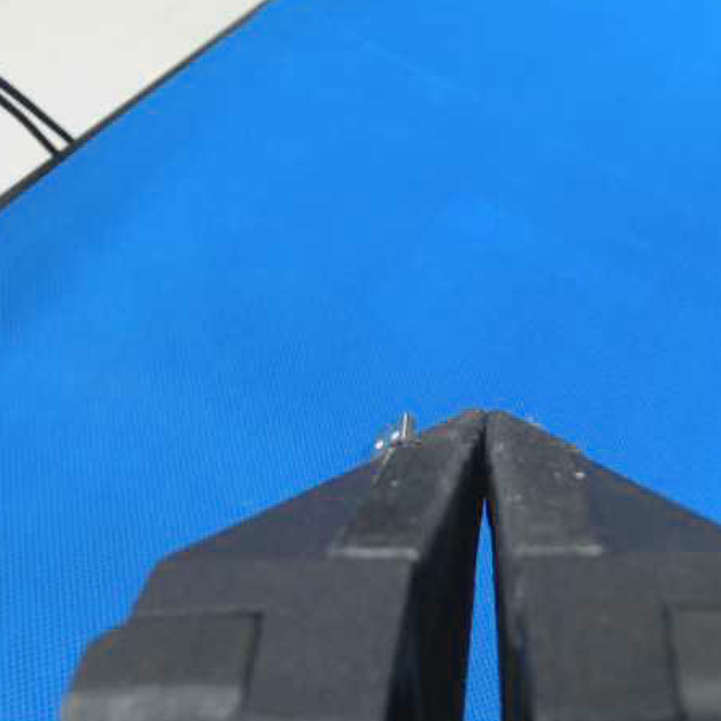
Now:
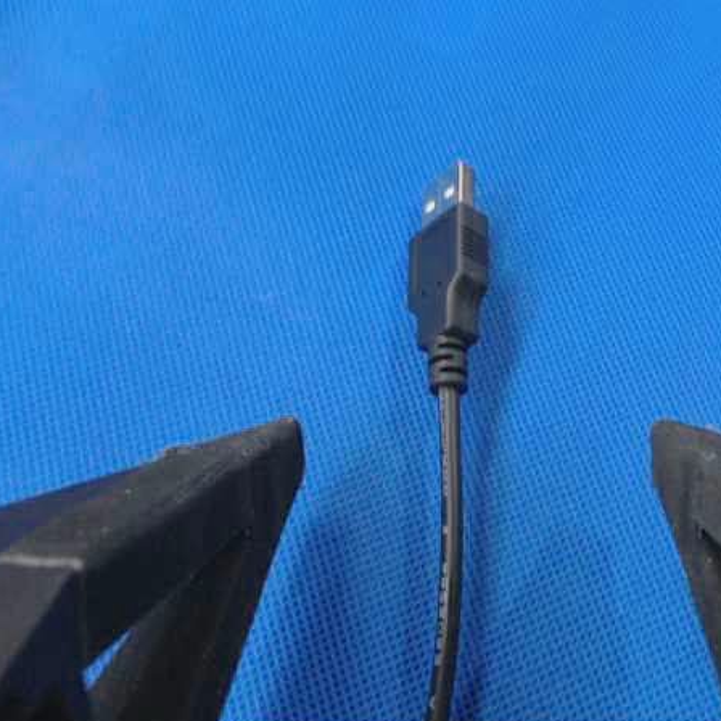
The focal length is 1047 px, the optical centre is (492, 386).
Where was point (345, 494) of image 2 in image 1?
hidden
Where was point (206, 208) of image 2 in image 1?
[209, 432]
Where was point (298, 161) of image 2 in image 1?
[282, 402]
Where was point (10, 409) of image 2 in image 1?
[45, 575]
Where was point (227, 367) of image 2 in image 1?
hidden
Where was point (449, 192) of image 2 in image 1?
[396, 435]
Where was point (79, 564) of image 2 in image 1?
on the gripper
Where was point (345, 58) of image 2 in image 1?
[323, 327]
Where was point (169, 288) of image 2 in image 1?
[175, 491]
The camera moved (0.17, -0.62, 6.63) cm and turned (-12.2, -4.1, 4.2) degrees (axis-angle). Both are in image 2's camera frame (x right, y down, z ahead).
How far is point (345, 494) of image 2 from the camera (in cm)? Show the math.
Same point in image 1: hidden, so can't triangulate
Depth ≈ 18.0 cm
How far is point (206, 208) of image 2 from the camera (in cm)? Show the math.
Same point in image 1: (209, 432)
Lens distortion: small
Corrected for the turn = (209, 432) rotated by (12.2, 4.1, -4.2) degrees = (281, 226)
Shift in x = 281 − 206 = 75 px
Pixels from centre = 281 − 492 = -211 px
Depth = (focal length × move right − pixels from centre × move ahead) ÷ shift = (1047 × 0.17 − (-211) × 6.63) ÷ 75 = (177.99 − (-1398.93)) ÷ 75 = 1576.92 ÷ 75 = 21.0 cm
